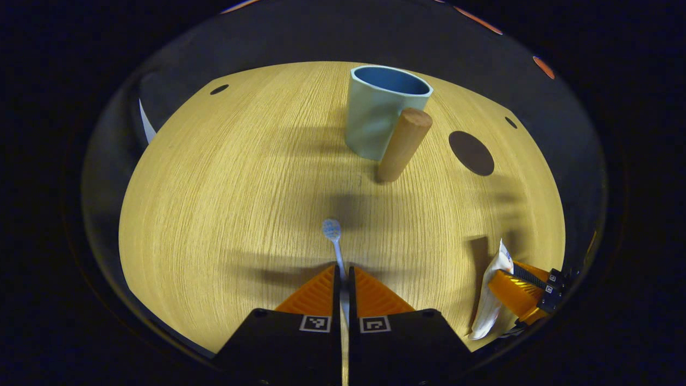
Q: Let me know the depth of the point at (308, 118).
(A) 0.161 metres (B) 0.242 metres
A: B
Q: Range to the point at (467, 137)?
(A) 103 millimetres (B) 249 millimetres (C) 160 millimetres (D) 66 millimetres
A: B
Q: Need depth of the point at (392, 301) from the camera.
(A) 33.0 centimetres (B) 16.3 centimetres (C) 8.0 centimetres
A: C
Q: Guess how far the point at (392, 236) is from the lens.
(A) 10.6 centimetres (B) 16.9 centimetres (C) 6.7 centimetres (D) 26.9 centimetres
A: B
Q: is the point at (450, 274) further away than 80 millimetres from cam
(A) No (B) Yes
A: B
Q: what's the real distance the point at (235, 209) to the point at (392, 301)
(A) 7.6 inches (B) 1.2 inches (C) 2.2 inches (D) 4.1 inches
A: A
